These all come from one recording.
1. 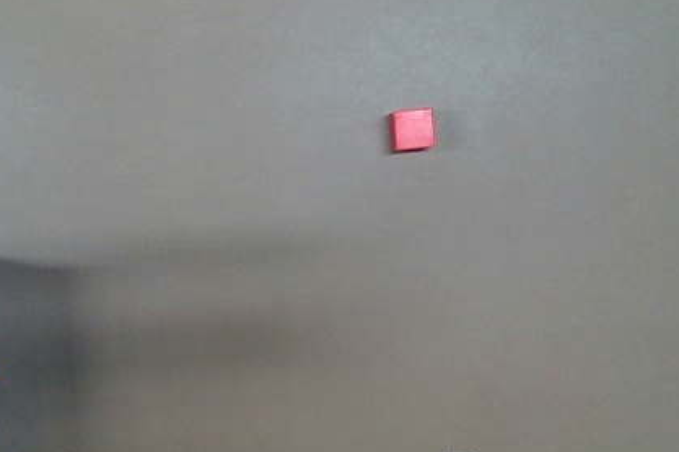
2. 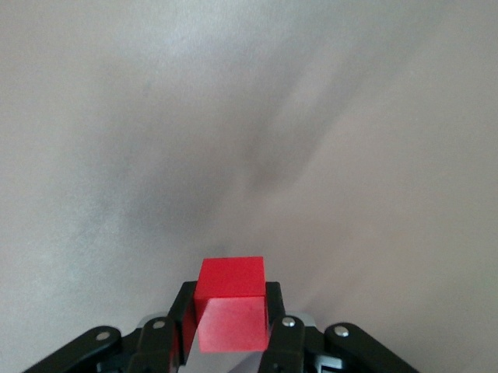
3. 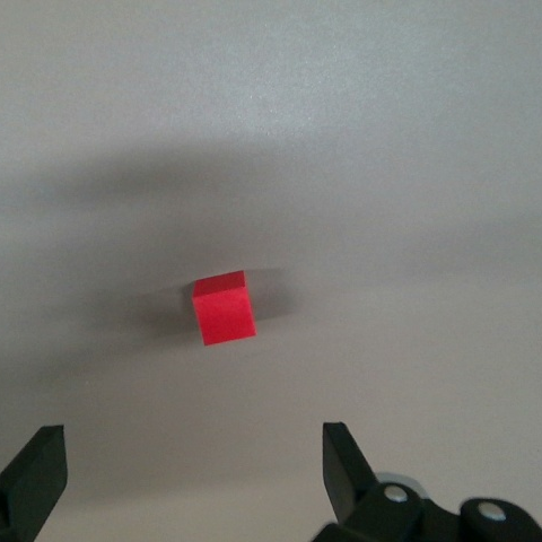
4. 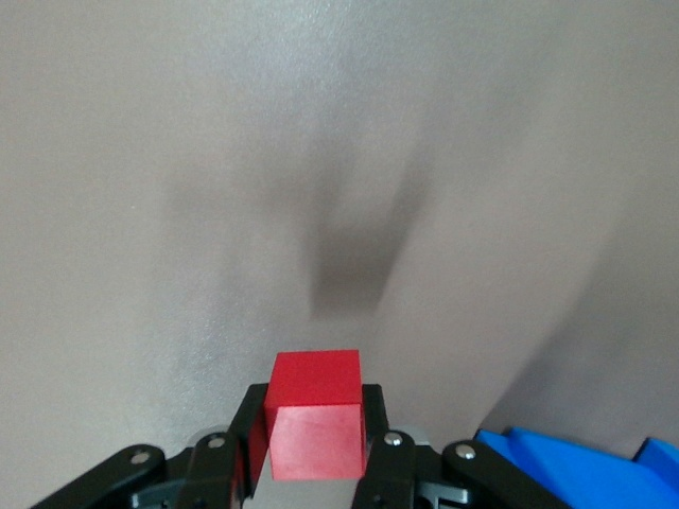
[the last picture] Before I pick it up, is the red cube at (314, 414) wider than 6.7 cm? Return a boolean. False
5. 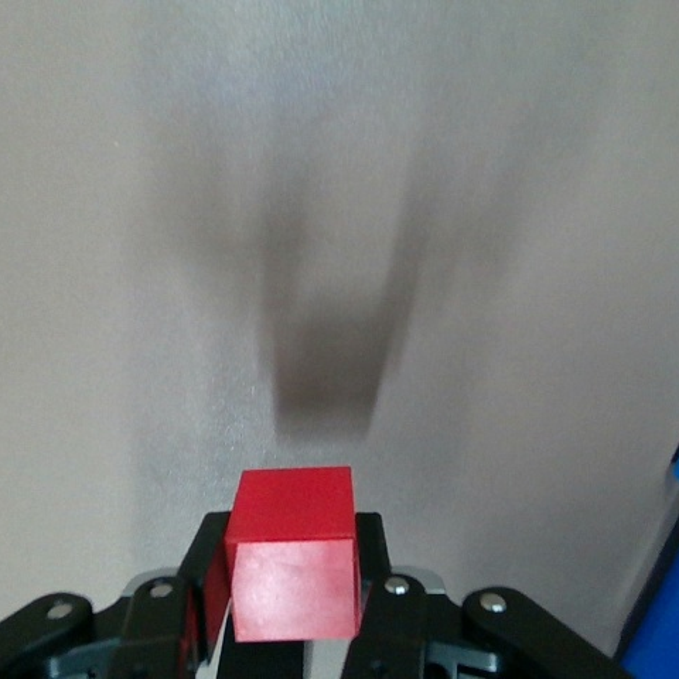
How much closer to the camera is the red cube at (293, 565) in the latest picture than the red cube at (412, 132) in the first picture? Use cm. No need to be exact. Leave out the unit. 42
